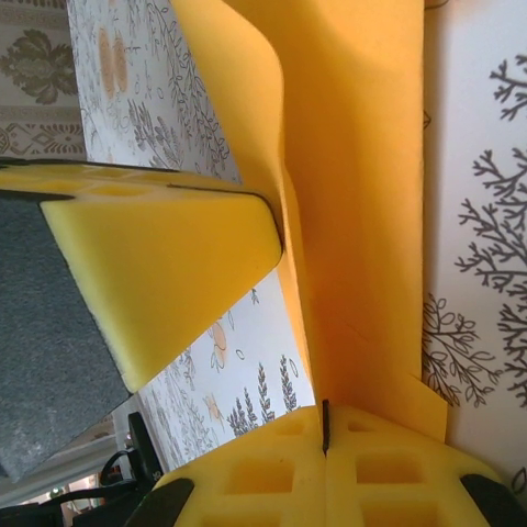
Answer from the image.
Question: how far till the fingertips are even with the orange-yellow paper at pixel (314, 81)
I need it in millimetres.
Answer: Looks like 15 mm.

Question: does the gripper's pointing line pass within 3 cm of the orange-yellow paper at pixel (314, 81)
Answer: no

